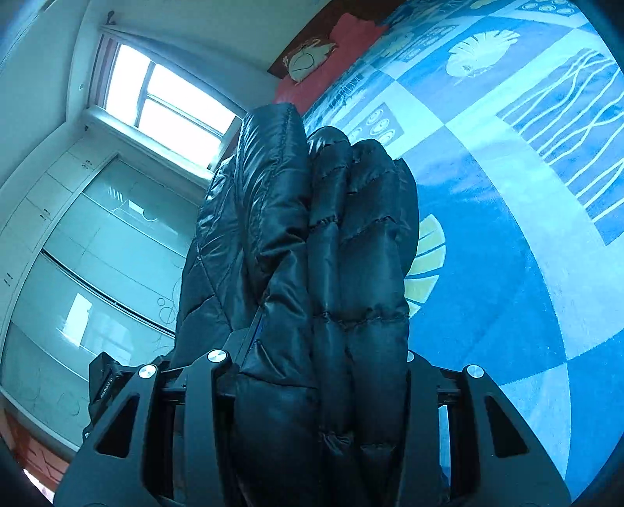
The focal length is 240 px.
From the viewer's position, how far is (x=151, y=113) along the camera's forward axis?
1.661m

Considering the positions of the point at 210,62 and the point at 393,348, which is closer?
the point at 393,348

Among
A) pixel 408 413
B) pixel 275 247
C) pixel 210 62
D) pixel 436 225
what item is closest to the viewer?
pixel 408 413

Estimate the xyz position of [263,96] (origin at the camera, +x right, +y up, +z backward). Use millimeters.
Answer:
(-346, 1112, -1423)

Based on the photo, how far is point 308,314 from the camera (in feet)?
0.264

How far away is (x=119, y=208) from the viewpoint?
177.6cm

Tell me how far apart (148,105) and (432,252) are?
2.631 m

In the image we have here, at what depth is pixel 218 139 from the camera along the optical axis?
196.7 cm

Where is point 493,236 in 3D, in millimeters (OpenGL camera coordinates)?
(102, 9, -108)

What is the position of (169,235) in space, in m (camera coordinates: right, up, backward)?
(-1.425, 0.171, -2.095)

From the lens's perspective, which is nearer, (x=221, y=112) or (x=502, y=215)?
(x=502, y=215)

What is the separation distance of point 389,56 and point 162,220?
2398 mm

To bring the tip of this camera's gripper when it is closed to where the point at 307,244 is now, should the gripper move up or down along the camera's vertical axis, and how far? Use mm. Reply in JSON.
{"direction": "up", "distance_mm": 40}

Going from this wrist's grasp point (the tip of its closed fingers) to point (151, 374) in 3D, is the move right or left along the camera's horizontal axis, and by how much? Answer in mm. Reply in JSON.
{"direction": "left", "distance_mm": 56}

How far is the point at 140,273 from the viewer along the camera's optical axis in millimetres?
1744

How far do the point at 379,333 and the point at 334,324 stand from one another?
0.051 feet

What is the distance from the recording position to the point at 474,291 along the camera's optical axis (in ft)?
0.350

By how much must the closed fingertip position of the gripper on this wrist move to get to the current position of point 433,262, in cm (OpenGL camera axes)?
(7.6, 3.0, -1.1)

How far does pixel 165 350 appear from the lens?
1.663 meters

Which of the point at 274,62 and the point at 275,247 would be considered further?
the point at 274,62

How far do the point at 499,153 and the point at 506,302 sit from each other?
0.341 feet

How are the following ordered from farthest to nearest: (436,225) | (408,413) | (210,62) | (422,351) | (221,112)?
(221,112) > (210,62) > (436,225) > (422,351) > (408,413)

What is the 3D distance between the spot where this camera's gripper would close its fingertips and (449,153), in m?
0.166

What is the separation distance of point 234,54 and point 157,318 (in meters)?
2.184

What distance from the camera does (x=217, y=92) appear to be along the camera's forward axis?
1.367 m

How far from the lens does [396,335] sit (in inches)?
2.77

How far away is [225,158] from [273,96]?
0.821 metres
